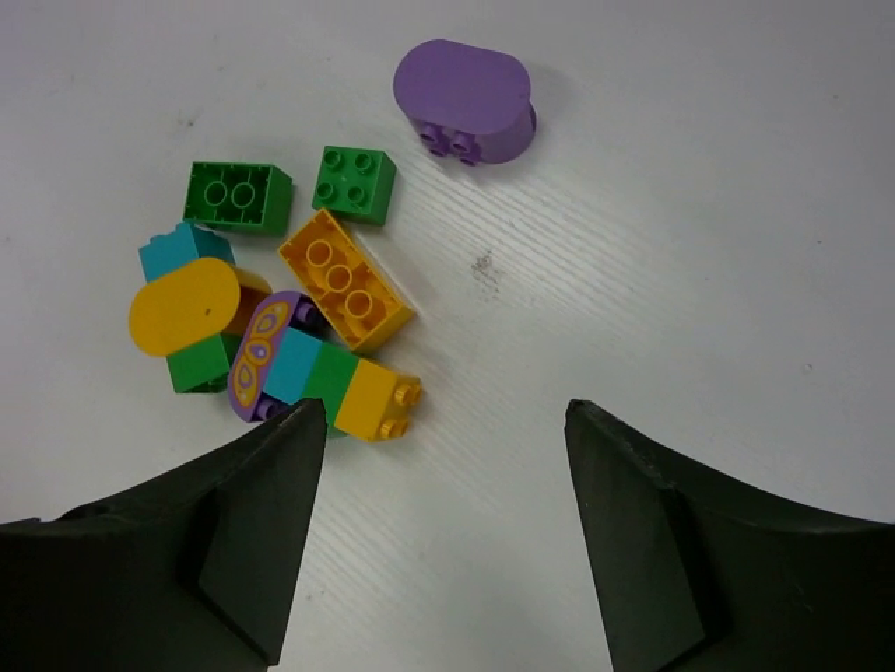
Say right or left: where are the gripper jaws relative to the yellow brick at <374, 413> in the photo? right
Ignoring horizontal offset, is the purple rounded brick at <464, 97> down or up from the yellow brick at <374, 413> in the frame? up
